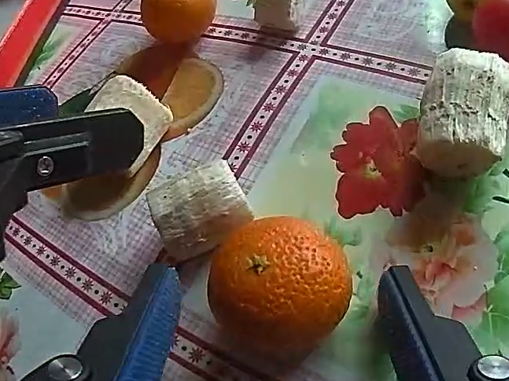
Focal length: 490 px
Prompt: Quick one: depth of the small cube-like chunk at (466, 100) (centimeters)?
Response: 13.2 centimeters

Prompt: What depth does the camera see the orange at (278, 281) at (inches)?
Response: 4.2 inches

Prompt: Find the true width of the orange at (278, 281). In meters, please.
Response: 0.034 meters

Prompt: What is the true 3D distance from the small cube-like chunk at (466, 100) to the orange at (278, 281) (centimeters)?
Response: 7.4 centimeters

